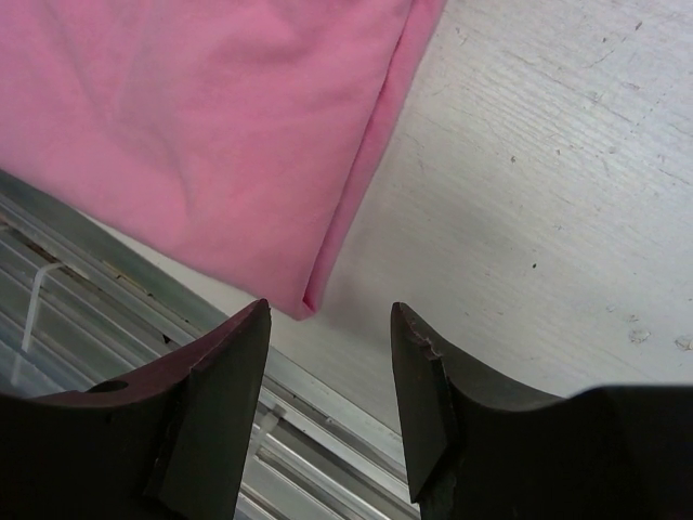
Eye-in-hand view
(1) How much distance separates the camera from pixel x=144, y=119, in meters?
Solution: Looks like 0.194 m.
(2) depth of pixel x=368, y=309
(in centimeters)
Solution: 19.8 cm from the camera.
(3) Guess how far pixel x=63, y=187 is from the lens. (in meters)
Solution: Close to 0.215 m.
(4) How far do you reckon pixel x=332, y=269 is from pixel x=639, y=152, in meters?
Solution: About 0.130 m apart.
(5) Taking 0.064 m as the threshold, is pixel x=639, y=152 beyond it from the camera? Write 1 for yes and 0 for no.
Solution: 1
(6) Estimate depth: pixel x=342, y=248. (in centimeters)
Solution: It's about 19.6 cm away.
